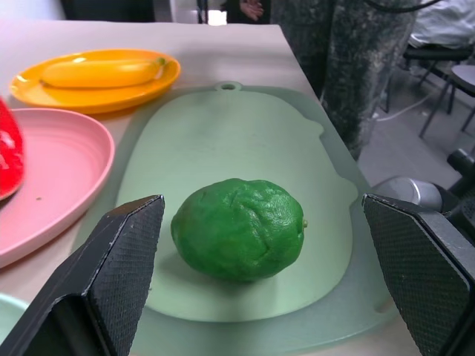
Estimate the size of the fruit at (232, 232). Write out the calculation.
Physical size ≈ 6.6 cm
Endpoints: (178, 249), (303, 212)
Size in pixels = sqrt((303 - 178)^2 + (249 - 212)^2) = 130 px
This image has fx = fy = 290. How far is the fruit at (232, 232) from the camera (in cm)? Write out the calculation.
Depth = focal length * physical size / size in pixels = 290 * 6.6 / 130 = 14.7 cm
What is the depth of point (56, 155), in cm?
25.6
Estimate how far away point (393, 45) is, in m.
0.693
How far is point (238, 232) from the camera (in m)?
0.134
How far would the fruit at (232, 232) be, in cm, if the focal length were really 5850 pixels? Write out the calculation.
Depth = focal length * physical size / size in pixels = 5850 * 6.6 / 130 = 297.0 cm
